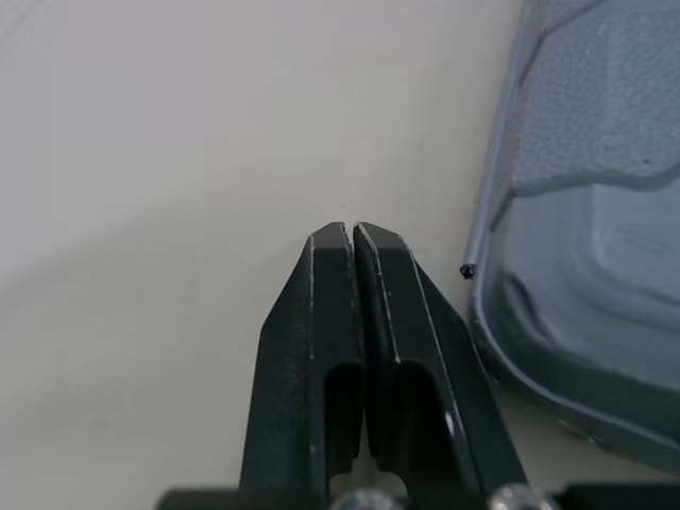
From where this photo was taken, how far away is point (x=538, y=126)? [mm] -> Close to 80 mm.
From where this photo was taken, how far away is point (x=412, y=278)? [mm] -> Close to 68 mm.
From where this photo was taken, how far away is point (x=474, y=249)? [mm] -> Close to 80 mm.
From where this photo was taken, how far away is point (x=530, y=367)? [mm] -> Close to 63 mm.
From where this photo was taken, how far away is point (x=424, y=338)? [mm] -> Close to 60 mm.
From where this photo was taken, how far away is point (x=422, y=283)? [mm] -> Close to 68 mm.
